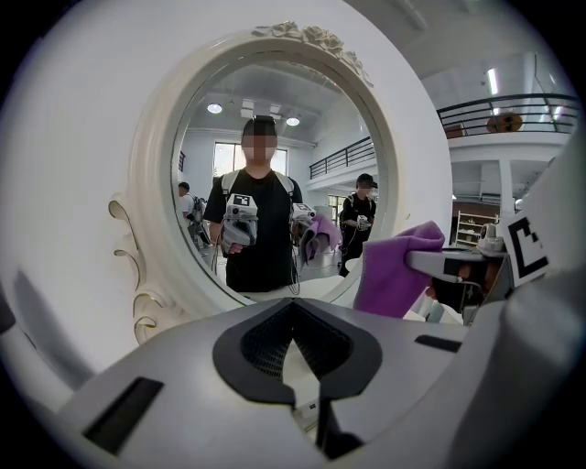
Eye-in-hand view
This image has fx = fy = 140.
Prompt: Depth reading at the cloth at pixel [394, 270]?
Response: 16.8 cm.

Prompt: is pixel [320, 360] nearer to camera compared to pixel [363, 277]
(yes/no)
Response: Yes.

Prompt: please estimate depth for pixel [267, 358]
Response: 7.1 cm.

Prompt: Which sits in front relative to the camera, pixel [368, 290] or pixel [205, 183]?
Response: Pixel [368, 290].

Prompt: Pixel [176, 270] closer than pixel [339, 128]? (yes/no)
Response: Yes.

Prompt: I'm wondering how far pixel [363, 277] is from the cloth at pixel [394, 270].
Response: 4.5 cm.

